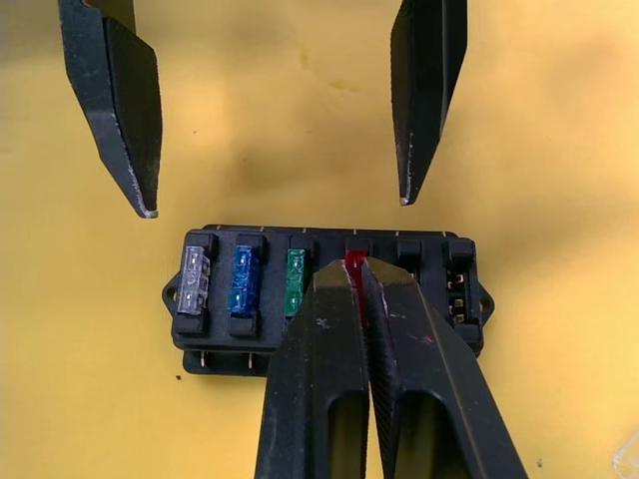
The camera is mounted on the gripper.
> In terms of distance from the camera, by what margin does point (201, 378) exceed point (91, 119)?
3.4 cm
> the depth at point (589, 192)?
15.1 cm
> Can you tell how far point (230, 266) is from the camera?
11.8 cm
> Estimate depth: point (544, 256).
14.1 cm
